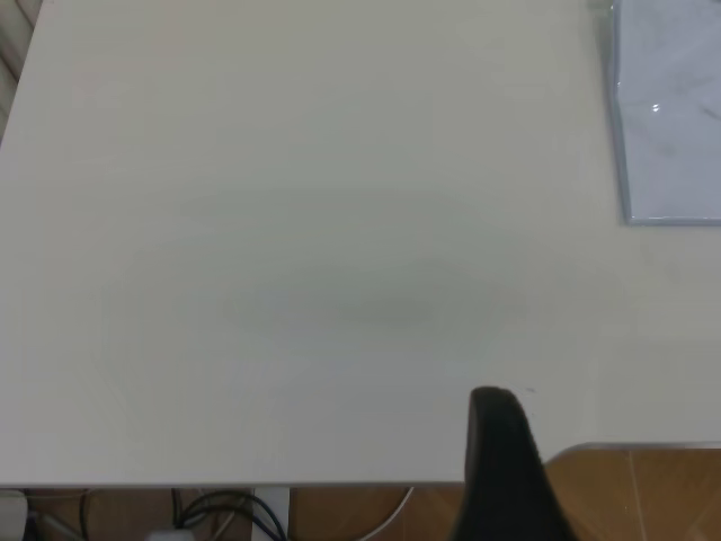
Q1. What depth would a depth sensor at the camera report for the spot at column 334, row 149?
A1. approx. 0.562 metres

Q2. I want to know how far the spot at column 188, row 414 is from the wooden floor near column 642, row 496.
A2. approx. 1.083 metres

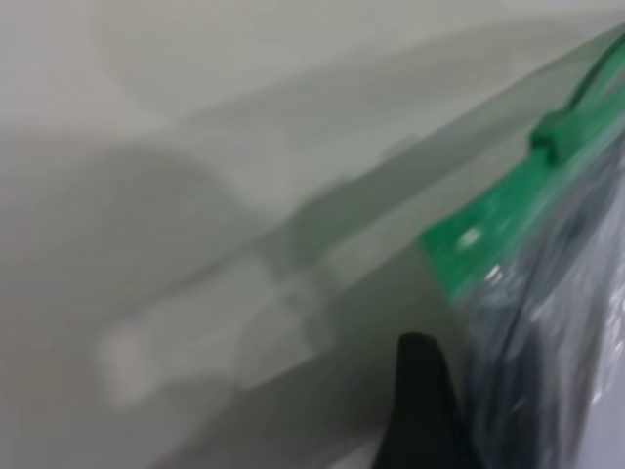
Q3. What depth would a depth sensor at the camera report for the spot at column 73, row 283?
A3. approx. 0.110 metres

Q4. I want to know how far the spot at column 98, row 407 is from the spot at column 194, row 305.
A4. approx. 0.026 metres

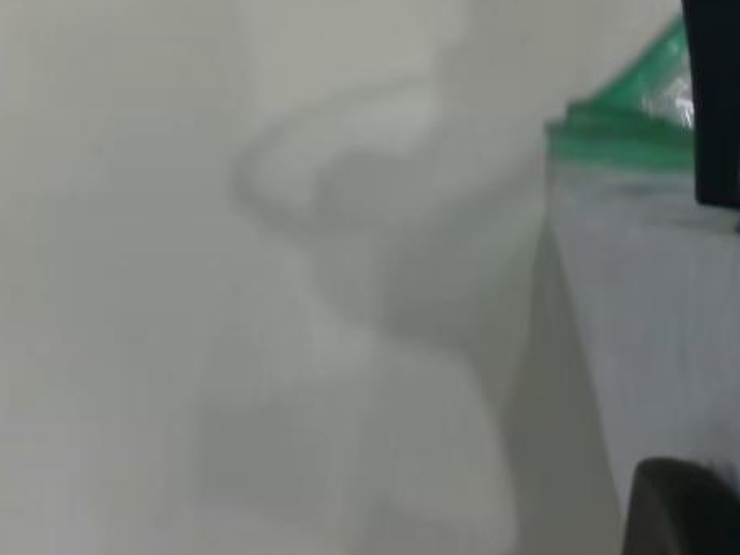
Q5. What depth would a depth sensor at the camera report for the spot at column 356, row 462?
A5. approx. 0.278 metres

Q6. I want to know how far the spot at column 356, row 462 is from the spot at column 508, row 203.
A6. approx. 0.095 metres

